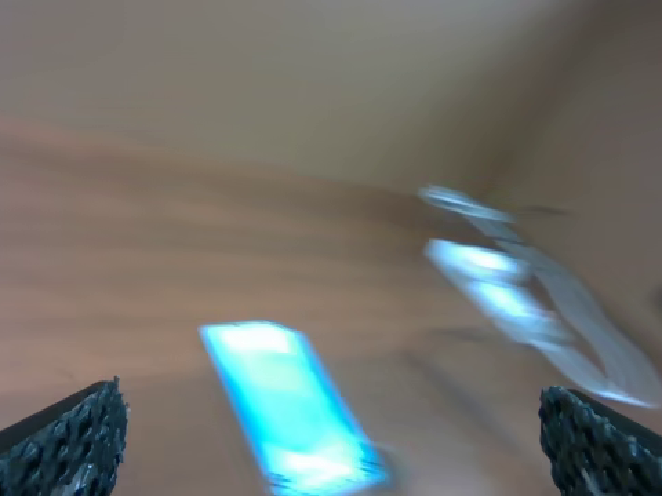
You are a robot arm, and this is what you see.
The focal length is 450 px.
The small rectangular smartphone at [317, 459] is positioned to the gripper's left.
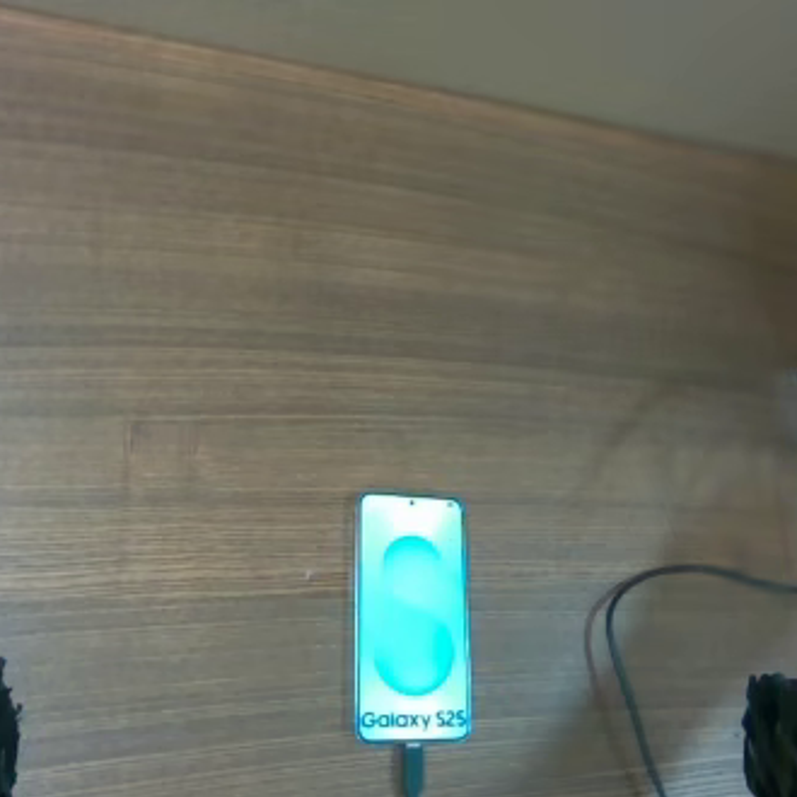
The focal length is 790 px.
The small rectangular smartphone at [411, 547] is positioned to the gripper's right.
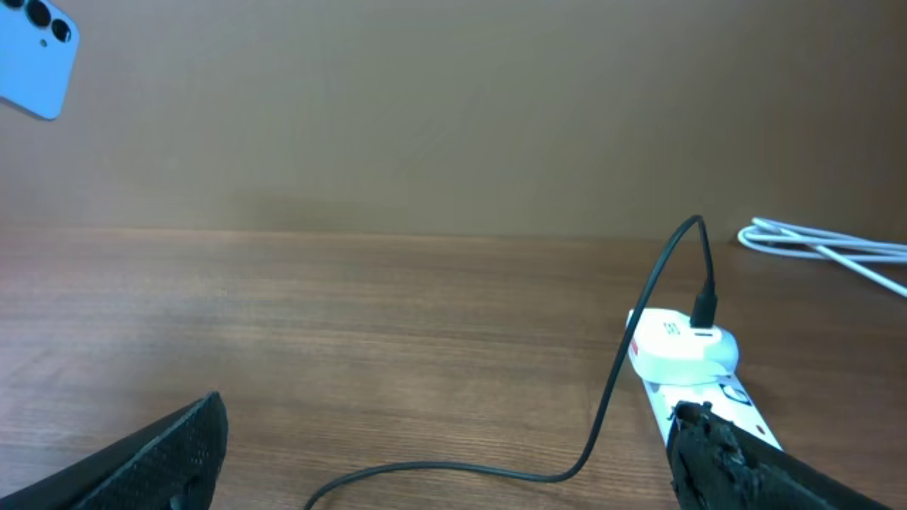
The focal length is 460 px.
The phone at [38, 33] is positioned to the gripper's left.
